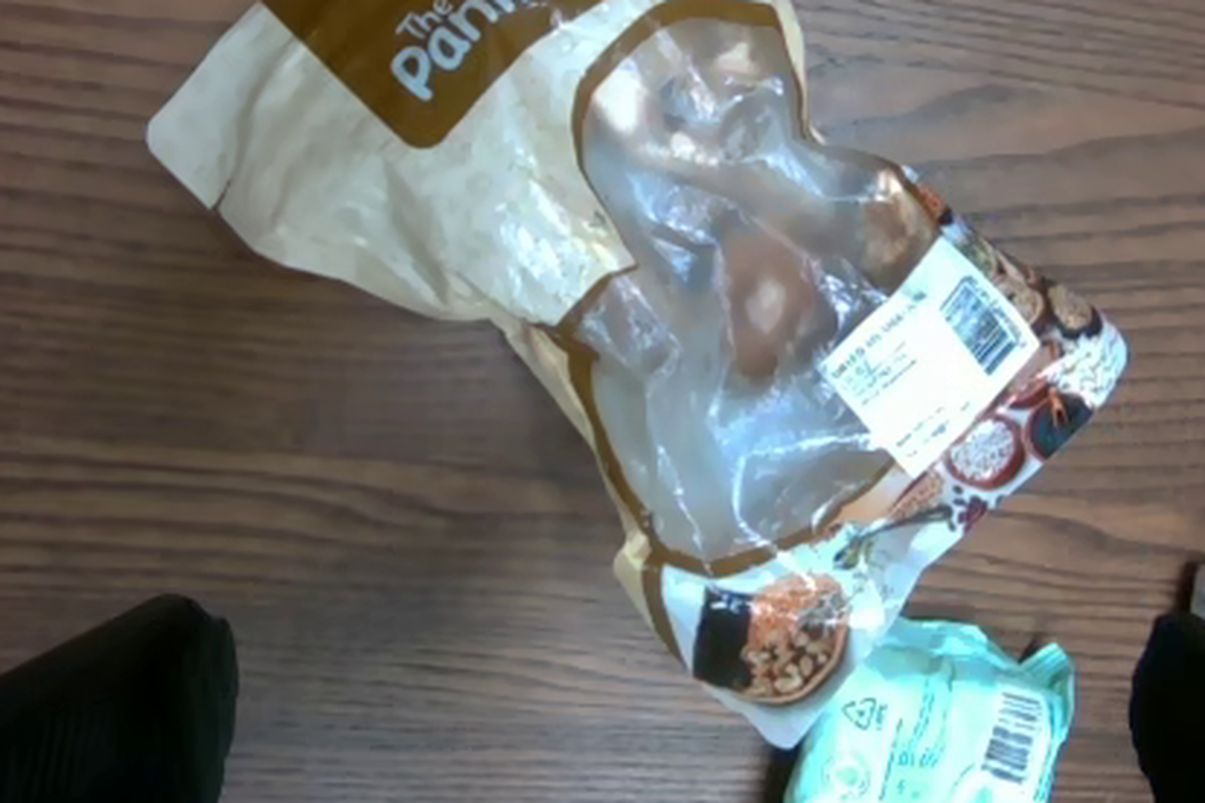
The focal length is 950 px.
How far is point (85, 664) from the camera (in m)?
0.08
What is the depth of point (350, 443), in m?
0.25
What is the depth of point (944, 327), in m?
0.23
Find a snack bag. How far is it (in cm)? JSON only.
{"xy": [525, 114], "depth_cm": 20.2}
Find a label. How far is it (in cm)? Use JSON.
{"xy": [929, 347], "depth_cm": 23.2}
